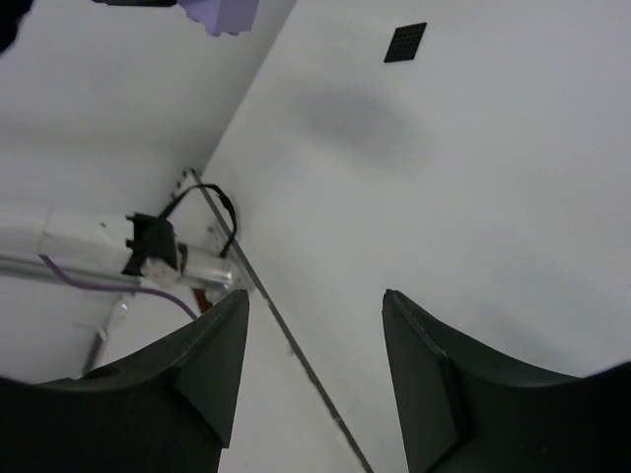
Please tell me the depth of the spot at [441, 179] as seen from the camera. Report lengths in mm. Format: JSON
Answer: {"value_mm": 398}
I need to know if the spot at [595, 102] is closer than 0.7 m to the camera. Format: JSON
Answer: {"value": true}
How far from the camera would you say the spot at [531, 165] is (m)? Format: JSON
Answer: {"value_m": 0.336}
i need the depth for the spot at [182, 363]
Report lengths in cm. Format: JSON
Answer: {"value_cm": 7.9}
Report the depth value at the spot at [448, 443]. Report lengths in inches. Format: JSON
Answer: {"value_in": 3.0}
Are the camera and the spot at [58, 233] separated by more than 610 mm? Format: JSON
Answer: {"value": false}
